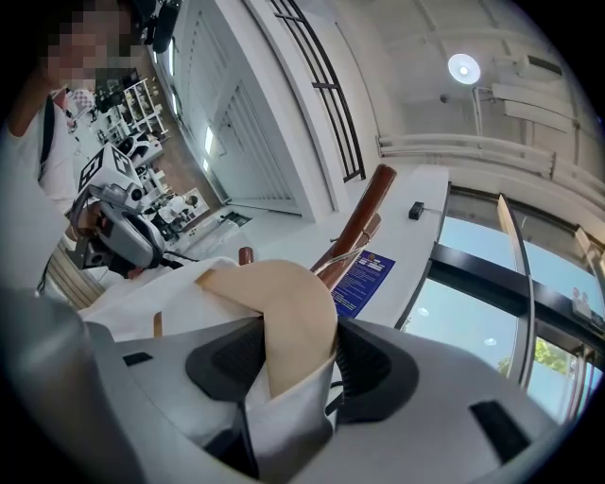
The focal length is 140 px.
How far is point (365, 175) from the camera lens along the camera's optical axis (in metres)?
2.06

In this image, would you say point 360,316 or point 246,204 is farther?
point 246,204

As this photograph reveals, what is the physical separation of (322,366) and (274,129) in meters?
1.46

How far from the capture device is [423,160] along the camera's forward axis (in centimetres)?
187.9

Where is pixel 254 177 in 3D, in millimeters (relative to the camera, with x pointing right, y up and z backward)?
(-940, 1352, -2588)

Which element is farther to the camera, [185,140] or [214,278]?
[185,140]

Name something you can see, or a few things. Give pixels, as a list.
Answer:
- hanger (283, 302)

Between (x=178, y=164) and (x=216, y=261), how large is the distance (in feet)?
22.43

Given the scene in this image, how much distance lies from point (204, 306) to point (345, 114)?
2.55m

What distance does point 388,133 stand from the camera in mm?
2209

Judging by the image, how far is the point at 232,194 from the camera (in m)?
4.66

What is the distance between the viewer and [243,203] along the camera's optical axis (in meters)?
3.82

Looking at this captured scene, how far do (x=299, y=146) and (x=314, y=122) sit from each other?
0.26m

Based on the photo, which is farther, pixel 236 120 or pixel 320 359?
pixel 236 120

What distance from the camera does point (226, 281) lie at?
4.66 inches

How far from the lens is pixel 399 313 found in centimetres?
55.9

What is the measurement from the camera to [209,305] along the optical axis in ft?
0.37

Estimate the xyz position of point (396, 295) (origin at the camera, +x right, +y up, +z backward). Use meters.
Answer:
(0.467, -0.247, -0.615)
